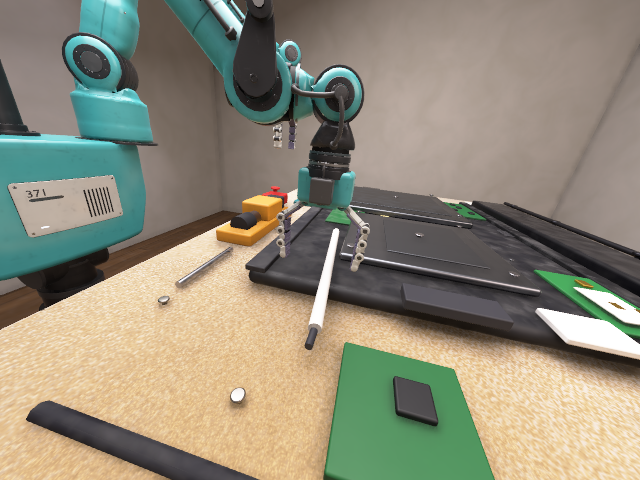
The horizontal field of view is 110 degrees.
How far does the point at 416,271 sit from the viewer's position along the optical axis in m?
0.45

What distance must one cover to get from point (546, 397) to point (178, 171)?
2961 mm

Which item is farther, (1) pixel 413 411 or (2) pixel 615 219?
(2) pixel 615 219

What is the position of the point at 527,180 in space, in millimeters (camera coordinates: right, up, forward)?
(2187, 627, 2373)

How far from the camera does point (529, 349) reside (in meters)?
0.35

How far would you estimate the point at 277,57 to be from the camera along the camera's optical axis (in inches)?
10.37

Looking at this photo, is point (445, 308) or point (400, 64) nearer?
point (445, 308)

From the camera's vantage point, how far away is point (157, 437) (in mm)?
203

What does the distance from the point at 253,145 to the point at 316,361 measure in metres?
3.04

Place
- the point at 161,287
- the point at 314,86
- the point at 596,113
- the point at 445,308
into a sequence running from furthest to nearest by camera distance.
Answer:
the point at 596,113
the point at 161,287
the point at 445,308
the point at 314,86

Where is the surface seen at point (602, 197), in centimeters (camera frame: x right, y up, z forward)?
(244.4, 36.8, 194.8)

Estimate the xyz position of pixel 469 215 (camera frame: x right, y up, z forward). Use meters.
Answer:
(0.648, 0.106, 0.976)

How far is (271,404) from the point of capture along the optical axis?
238 mm

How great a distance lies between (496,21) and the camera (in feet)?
6.58

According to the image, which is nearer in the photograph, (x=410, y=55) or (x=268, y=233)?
(x=268, y=233)

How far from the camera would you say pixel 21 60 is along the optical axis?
126.6 cm

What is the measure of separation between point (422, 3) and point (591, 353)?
2968 mm

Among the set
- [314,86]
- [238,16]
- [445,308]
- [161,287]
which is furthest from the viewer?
[238,16]

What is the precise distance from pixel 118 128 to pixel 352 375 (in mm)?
747

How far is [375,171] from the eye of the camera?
2.67m

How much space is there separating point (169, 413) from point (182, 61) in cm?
307.0

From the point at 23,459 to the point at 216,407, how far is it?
0.467 feet

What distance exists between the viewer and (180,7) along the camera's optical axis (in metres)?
0.25
